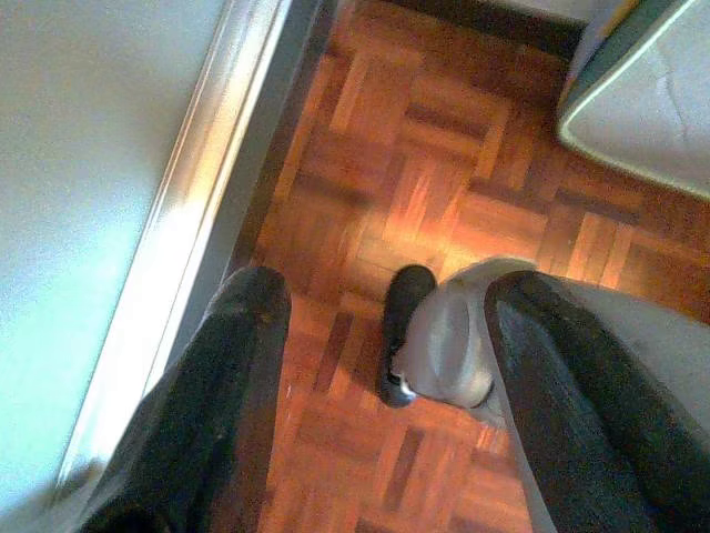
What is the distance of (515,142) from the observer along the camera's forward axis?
651 mm

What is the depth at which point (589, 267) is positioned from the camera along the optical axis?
2.109 ft

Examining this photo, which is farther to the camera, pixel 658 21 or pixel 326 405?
pixel 326 405

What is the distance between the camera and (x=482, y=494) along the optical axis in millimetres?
636

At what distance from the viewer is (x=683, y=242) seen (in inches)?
25.24

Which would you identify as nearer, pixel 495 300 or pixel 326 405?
pixel 495 300

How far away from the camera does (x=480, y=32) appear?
655 millimetres

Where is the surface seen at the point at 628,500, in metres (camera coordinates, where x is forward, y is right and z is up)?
(0.058, 0.035, -0.030)

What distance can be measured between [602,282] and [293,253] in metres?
0.45

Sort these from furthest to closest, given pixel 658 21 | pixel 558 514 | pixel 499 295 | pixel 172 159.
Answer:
pixel 172 159 > pixel 658 21 > pixel 499 295 > pixel 558 514

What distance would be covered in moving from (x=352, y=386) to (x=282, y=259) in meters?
0.21

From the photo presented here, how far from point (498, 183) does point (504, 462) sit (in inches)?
15.68

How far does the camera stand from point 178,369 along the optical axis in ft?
0.21

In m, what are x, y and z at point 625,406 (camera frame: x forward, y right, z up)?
(0.061, 0.037, -0.019)

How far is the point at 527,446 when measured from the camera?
0.09 metres

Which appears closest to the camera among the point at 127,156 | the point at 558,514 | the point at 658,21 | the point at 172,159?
the point at 558,514

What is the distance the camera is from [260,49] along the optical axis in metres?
0.56

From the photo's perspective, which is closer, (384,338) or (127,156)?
(127,156)

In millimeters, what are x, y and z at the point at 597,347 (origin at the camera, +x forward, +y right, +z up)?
(69, 37, -13)

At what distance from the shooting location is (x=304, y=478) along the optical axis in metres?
0.63

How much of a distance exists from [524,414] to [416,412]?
1.923 ft

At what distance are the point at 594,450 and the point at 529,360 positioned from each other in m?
0.02

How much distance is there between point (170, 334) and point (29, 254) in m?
0.23
